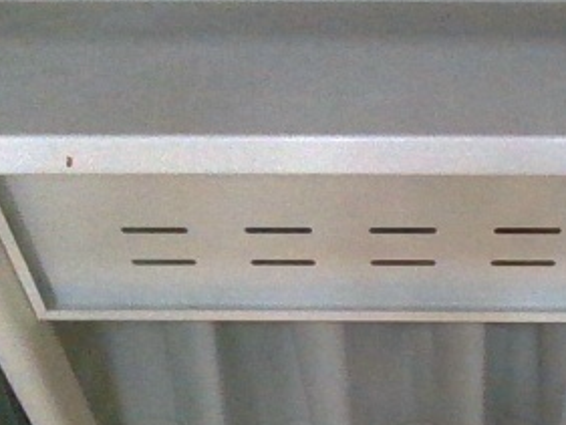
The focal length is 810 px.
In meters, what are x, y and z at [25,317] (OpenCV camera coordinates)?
(-0.179, 0.075, 0.589)

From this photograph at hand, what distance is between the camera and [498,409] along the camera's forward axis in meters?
0.699

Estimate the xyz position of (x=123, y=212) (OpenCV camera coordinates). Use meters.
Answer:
(-0.102, 0.002, 0.548)

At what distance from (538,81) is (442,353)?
11.23 inches

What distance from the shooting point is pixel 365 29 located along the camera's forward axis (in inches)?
19.92

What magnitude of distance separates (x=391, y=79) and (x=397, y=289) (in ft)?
0.644

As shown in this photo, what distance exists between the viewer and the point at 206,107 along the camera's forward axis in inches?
15.89

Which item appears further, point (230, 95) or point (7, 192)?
point (7, 192)

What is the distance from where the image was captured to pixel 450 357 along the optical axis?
0.628 m

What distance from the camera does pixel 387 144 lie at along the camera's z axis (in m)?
0.355

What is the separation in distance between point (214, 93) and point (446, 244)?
20.0cm

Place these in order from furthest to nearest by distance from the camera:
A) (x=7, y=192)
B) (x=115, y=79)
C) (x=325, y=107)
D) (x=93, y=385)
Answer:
1. (x=93, y=385)
2. (x=7, y=192)
3. (x=115, y=79)
4. (x=325, y=107)

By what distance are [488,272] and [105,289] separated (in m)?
0.268

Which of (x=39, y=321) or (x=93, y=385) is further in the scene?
(x=93, y=385)

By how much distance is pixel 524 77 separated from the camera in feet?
1.377

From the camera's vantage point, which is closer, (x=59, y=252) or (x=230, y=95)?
(x=230, y=95)

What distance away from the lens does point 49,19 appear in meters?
0.548

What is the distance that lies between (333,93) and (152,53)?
12.8cm

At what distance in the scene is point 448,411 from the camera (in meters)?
0.660

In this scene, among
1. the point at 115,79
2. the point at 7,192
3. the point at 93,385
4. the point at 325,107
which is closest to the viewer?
the point at 325,107

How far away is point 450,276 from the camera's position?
0.554 metres

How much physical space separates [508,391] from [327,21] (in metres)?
0.366

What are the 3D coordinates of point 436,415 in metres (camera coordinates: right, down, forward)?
(0.136, 0.181, 0.694)
